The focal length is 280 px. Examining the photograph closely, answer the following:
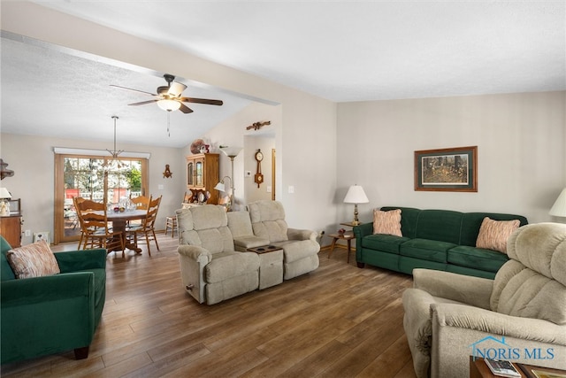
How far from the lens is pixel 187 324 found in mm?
2539

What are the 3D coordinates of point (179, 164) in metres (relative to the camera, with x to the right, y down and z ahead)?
(-2.89, -0.69, 7.73)

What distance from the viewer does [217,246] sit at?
3.40 metres

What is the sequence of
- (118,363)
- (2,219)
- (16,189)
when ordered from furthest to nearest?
(16,189) > (2,219) > (118,363)

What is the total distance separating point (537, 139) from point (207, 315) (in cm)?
454

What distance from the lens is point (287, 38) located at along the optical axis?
2.87 meters

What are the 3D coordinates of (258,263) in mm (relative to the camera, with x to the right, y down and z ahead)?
(-286, 875, 3250)

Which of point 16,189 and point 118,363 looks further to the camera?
point 16,189

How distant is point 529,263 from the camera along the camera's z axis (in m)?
1.71

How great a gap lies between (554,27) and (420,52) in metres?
1.04

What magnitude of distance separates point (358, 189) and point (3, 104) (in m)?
5.82

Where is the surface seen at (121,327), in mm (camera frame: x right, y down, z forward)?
(-1456, 1245, 2490)

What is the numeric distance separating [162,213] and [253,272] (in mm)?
5052

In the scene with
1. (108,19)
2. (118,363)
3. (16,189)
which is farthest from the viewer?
(16,189)

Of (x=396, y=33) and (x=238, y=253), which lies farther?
(x=238, y=253)

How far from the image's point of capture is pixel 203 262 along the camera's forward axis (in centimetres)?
289

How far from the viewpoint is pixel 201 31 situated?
9.14 feet

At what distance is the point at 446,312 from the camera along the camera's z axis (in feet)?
5.08

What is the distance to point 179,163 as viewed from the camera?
7719 mm

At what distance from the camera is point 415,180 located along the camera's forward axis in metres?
4.57

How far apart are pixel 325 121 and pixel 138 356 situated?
14.7 ft

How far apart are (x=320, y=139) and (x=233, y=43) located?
2.59m

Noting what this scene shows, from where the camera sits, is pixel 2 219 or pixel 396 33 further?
pixel 2 219
